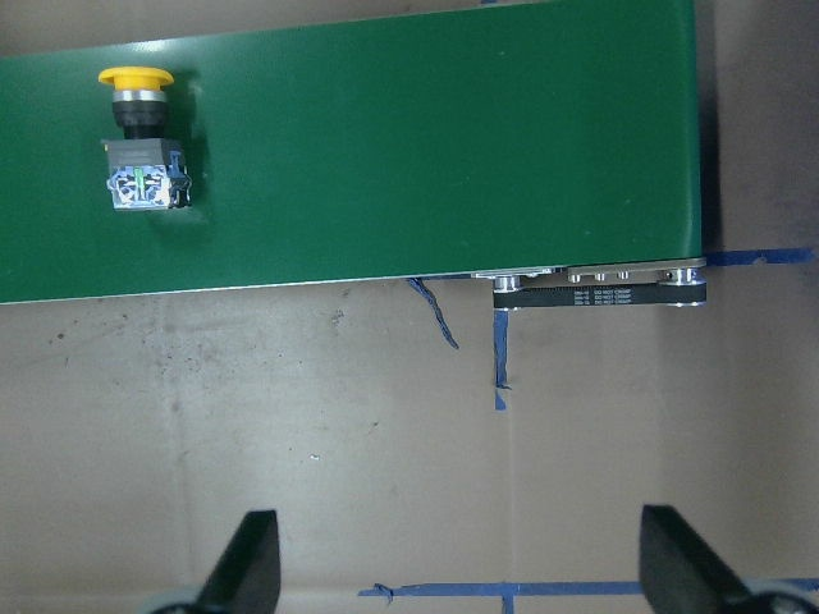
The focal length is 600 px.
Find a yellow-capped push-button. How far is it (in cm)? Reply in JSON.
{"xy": [126, 77], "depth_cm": 33.7}
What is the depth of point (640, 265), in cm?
34.1
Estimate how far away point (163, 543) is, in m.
0.461
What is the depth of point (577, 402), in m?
0.427
